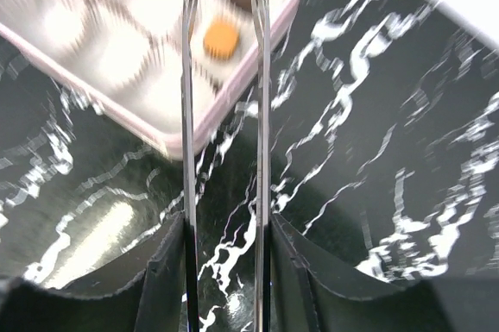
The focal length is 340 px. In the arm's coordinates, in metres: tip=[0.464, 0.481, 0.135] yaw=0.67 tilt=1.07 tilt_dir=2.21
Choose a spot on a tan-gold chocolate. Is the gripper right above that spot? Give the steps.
Tan-gold chocolate: pixel (222, 34)
Where the gripper would land: (219, 232)
Error right in the image ≈ 0.002 m
Error up in the image ≈ 0.153 m
Image right, in the arm's axes = (cos(yaw), sin(yaw)) = (cos(0.67), sin(0.67)) = (0.784, 0.621)
Image up, in the arm's axes = (-sin(yaw), cos(yaw)) = (-0.621, 0.784)
Move = error right × image right + error up × image up = 0.002 × (0.784, 0.621) + 0.153 × (-0.621, 0.784) = (-0.093, 0.121) m
Goal = tip + move = (0.464, 0.481) + (-0.093, 0.121) = (0.371, 0.602) m
Distance to move = √((-0.093)² + 0.121²) = 0.153 m
Lined up (within 0.02 m)? 0.153 ≥ 0.02, so no
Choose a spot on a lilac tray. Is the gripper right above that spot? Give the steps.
Lilac tray: pixel (112, 47)
Where the gripper would land: (219, 232)
Error right in the image ≈ -0.080 m
Error up in the image ≈ 0.135 m
Image right, in the arm's axes = (cos(yaw), sin(yaw)) = (cos(0.67), sin(0.67)) = (0.784, 0.621)
Image up, in the arm's axes = (-sin(yaw), cos(yaw)) = (-0.621, 0.784)
Move = error right × image right + error up × image up = -0.080 × (0.784, 0.621) + 0.135 × (-0.621, 0.784) = (-0.147, 0.056) m
Goal = tip + move = (0.464, 0.481) + (-0.147, 0.056) = (0.317, 0.537) m
Distance to move = √((-0.147)² + 0.056²) = 0.157 m
Lined up (within 0.02 m)? 0.157 ≥ 0.02, so no
